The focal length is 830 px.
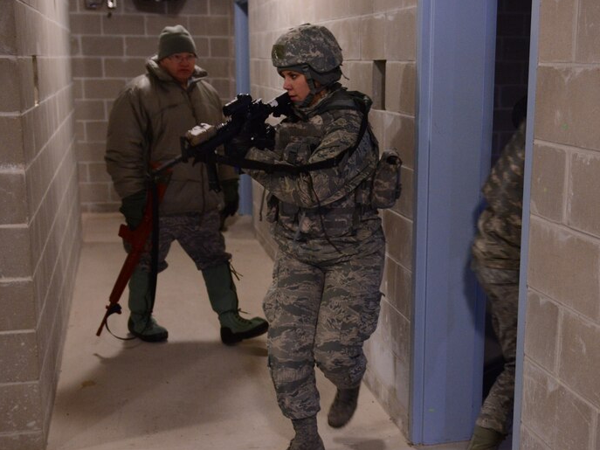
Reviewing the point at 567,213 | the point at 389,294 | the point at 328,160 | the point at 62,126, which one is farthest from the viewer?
the point at 62,126

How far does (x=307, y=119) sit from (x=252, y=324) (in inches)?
67.0

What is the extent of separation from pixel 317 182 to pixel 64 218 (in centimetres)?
246

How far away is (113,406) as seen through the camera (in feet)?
11.3

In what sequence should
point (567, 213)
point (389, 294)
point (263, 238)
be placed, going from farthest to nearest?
point (263, 238), point (389, 294), point (567, 213)

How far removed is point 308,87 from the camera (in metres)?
2.79

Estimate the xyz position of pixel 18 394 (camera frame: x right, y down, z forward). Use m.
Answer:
(-1.00, 0.60, 3.01)

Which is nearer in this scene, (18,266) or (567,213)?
(567,213)

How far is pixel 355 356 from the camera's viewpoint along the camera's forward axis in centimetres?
285

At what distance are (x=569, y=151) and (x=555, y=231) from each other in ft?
0.64

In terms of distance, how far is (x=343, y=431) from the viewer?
10.3 ft

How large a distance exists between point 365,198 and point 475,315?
60 centimetres

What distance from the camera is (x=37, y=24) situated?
3640 mm

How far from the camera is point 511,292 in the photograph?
2.47 m

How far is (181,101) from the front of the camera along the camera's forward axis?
13.4 ft

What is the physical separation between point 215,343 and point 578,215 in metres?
2.72

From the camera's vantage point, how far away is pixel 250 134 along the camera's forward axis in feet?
9.34

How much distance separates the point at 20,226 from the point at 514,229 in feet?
5.47

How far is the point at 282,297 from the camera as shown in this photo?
2.83 m

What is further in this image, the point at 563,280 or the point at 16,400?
the point at 16,400

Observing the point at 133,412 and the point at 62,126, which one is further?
the point at 62,126

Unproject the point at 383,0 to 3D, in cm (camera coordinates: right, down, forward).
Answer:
(31, -84, 307)

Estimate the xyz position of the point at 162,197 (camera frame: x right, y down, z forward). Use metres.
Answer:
(-0.65, -0.13, 3.98)
